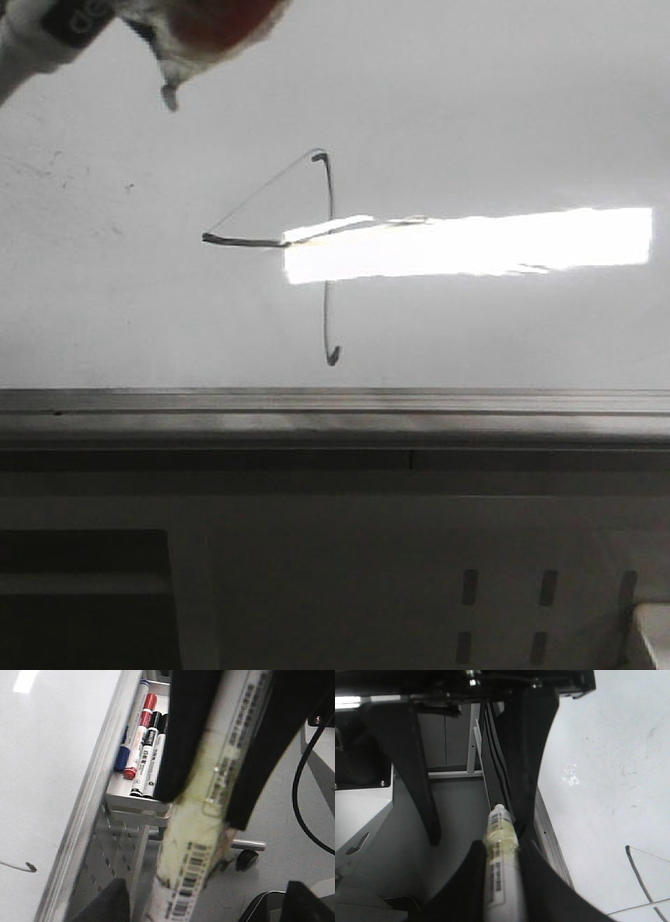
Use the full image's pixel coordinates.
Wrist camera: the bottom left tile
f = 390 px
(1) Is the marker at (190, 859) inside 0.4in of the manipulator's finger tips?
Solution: No
